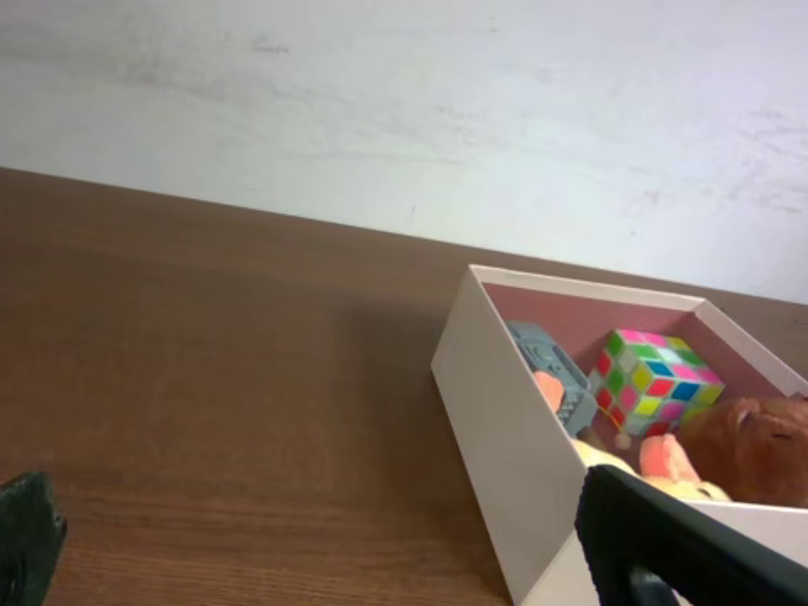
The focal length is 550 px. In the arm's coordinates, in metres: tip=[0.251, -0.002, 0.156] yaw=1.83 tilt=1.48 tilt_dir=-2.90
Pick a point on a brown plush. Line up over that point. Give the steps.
Brown plush: at (770, 448)
Where the gripper would land: below the picture
Gap right in the picture ≈ 0.242 m
Gap up in the picture ≈ 0.128 m
Picture right, in the arm's axes = (cos(yaw), sin(yaw)) = (cos(1.83), sin(1.83)) = (-0.256, 0.967)
Picture up, in the arm's axes = (-sin(yaw), cos(yaw)) = (-0.967, -0.256)
Move = gap right × picture right + gap up × picture up = 0.242 × (-0.256, 0.967) + 0.128 × (-0.967, -0.256) = (-0.186, 0.201) m
New position = tip + move = (0.251, -0.002) + (-0.186, 0.201) = (0.065, 0.199) m
Length of the move = √((-0.186)² + 0.201²) = 0.274 m
Lined up before the move (within 0.02 m)? 0.274 ≥ 0.02, so no
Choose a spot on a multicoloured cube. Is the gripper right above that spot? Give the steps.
Multicoloured cube: at (653, 384)
Where the gripper would land: below the picture
Gap right in the picture ≈ 0.254 m
Gap up in the picture ≈ 0.225 m
Picture right, in the arm's axes = (cos(yaw), sin(yaw)) = (cos(1.83), sin(1.83)) = (-0.256, 0.967)
Picture up, in the arm's axes = (-sin(yaw), cos(yaw)) = (-0.967, -0.256)
Move = gap right × picture right + gap up × picture up = 0.254 × (-0.256, 0.967) + 0.225 × (-0.967, -0.256) = (-0.283, 0.188) m
New position = tip + move = (0.251, -0.002) + (-0.283, 0.188) = (-0.032, 0.186) m
Length of the move = √((-0.283)² + 0.188²) = 0.340 m
Lined up (within 0.02 m)? 0.340 ≥ 0.02, so no
